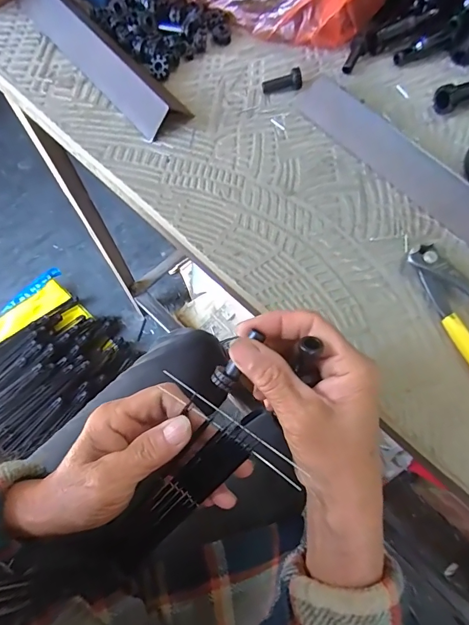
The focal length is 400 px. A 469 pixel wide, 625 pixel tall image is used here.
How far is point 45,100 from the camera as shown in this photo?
0.407m

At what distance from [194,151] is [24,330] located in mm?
934

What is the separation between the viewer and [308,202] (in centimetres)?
36.6

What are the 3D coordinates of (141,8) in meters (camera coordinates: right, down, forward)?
(-0.095, -0.310, 0.435)

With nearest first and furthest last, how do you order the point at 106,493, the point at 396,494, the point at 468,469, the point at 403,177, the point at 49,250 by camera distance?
the point at 106,493
the point at 468,469
the point at 403,177
the point at 396,494
the point at 49,250

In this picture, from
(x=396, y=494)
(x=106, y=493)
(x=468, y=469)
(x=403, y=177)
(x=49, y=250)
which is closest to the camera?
(x=106, y=493)

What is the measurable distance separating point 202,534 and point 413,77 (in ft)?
1.709

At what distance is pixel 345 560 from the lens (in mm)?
213

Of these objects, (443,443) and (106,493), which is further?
(443,443)

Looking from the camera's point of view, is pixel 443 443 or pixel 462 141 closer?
pixel 443 443

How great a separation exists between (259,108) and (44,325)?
3.052 feet

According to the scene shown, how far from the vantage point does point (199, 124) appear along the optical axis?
395 mm

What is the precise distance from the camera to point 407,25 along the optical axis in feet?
1.410

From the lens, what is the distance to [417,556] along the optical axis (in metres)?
0.895

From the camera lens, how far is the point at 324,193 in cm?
37.0

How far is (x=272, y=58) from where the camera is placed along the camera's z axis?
43.5 centimetres

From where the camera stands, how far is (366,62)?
1.423ft

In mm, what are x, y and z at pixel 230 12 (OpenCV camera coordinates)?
(-4, -308, 439)

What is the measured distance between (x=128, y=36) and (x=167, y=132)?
0.117 m

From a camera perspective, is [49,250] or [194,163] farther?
[49,250]

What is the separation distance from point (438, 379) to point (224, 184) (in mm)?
242

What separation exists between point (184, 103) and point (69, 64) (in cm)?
12.7

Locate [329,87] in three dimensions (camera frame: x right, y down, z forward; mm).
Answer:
(88, -209, 394)
